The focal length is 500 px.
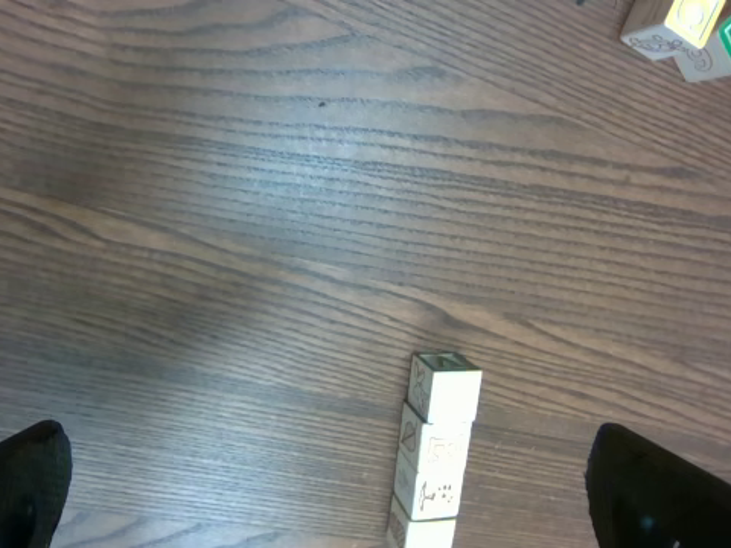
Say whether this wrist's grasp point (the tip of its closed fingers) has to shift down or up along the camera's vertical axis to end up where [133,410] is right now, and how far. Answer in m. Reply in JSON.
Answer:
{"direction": "down", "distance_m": 0.038}

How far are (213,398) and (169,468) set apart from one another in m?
0.047

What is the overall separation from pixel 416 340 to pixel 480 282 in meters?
0.052

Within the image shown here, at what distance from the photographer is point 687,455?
387mm

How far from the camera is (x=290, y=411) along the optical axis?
0.280 m

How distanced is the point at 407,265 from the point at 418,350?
5.3 cm

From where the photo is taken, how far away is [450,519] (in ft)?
0.958

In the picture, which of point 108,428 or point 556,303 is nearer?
point 108,428

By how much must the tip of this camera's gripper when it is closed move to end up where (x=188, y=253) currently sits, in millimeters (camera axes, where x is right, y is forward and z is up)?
(-81, 150, 44)

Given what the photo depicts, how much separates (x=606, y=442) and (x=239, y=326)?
0.204m

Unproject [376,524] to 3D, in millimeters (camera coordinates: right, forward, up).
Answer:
(7, 313, -159)

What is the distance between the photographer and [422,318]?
294mm

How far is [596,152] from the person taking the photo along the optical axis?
310 mm

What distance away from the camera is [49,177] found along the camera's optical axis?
0.717 feet

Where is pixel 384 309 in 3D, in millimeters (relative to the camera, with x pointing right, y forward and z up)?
(10, 286, -20)

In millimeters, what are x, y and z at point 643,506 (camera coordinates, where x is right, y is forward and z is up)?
(43, 80, -36)

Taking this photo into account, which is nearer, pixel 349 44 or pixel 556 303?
pixel 349 44

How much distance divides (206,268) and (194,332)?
0.115 ft

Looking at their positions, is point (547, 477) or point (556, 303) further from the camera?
point (547, 477)

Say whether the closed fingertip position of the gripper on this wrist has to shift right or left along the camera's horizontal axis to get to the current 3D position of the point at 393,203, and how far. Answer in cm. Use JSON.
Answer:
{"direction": "right", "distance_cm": 2.4}

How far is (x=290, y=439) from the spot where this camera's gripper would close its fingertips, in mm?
201

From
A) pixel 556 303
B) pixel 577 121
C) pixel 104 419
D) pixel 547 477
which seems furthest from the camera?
pixel 547 477

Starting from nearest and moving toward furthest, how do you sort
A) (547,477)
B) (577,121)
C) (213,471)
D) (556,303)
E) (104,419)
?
(104,419) < (213,471) < (577,121) < (556,303) < (547,477)

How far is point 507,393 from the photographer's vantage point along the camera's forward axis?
0.324 meters

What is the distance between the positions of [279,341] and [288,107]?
0.124 meters

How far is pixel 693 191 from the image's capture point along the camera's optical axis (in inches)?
13.34

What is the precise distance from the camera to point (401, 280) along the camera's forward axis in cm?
28.5
